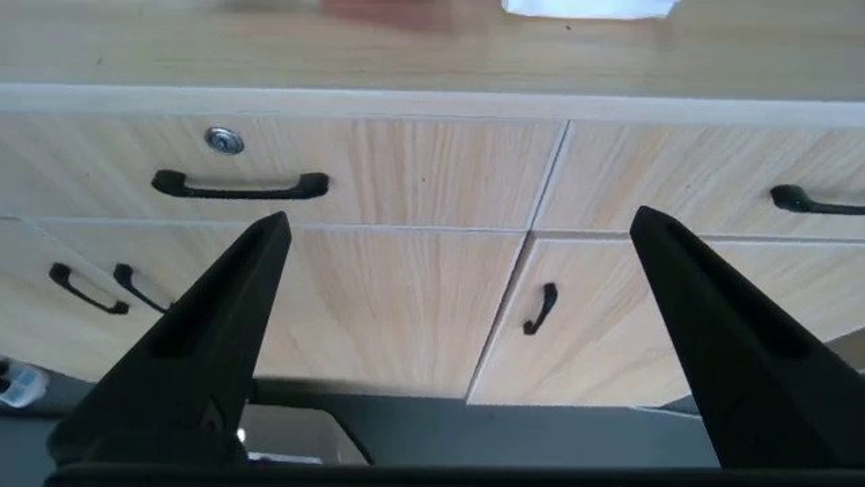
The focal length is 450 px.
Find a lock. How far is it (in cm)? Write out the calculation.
Pixel: (223, 140)
Opposite edges: (205, 137), (243, 144)
Size in the image = sqrt((243 - 205)^2 + (144 - 137)^2) = 39 px
True size ≈ 2.4 cm
Depth = focal length * true size / size in the image = 450 * 2.4 / 39 = 27.7 cm
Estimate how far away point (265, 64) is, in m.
0.277
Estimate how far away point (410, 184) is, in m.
0.336
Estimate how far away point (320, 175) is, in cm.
32.2
